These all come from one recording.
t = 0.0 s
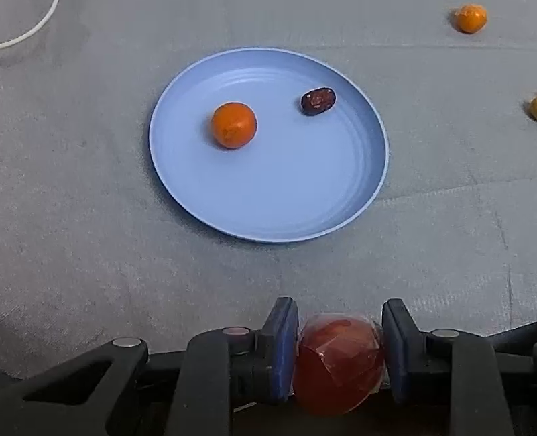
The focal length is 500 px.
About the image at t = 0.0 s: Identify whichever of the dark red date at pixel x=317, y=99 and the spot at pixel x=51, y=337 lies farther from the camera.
The dark red date at pixel x=317, y=99.

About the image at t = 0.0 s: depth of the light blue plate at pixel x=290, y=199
0.40 m.

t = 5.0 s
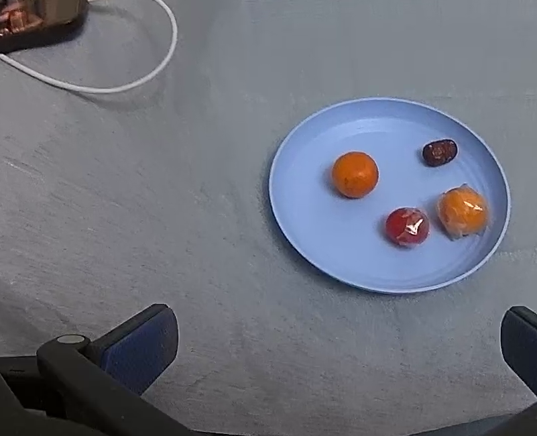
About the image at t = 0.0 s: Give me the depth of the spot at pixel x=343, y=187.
0.41 m.

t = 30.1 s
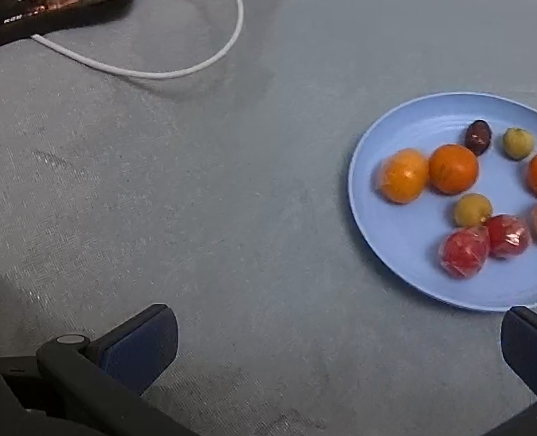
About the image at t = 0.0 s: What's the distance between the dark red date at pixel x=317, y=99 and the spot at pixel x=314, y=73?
0.03 m.

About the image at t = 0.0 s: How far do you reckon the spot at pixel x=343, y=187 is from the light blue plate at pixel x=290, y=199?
0.05 m.

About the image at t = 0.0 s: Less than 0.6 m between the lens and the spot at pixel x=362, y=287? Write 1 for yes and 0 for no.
1

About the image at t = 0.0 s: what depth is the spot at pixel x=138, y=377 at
0.09 m.

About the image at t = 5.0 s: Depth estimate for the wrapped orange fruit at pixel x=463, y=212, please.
0.36 m.

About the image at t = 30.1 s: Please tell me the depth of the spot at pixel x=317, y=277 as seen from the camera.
0.32 m.

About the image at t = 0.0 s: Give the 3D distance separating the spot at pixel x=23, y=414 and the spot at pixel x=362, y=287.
0.33 m.

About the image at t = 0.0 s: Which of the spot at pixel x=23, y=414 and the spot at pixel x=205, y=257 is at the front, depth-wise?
The spot at pixel x=23, y=414.

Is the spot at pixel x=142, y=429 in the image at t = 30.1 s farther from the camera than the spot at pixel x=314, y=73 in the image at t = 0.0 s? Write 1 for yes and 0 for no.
0

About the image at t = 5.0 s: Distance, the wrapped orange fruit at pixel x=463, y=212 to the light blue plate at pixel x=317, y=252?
0.12 m.

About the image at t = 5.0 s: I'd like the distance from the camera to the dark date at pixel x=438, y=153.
0.41 m.

